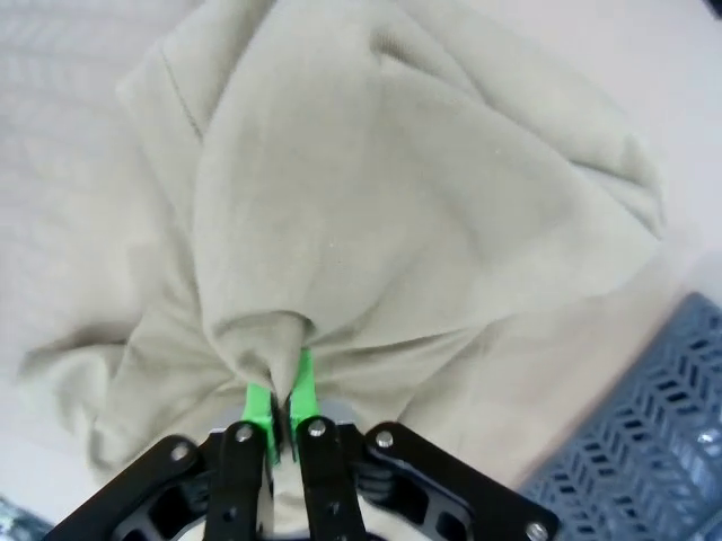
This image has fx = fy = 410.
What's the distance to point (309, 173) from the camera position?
Somewhere near 12.5 centimeters.
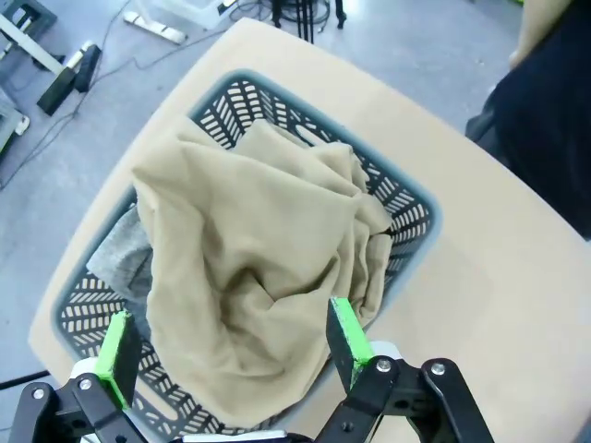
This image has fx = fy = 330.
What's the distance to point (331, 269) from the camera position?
Somewhere near 21.9 centimeters.
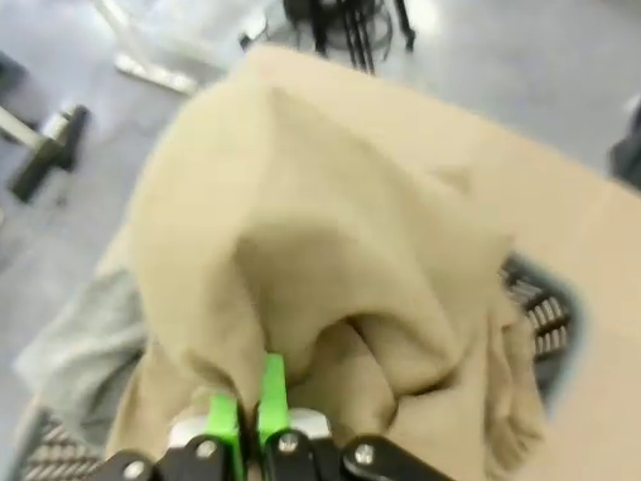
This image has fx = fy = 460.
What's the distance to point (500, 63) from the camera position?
Somewhere near 138.2 centimeters.
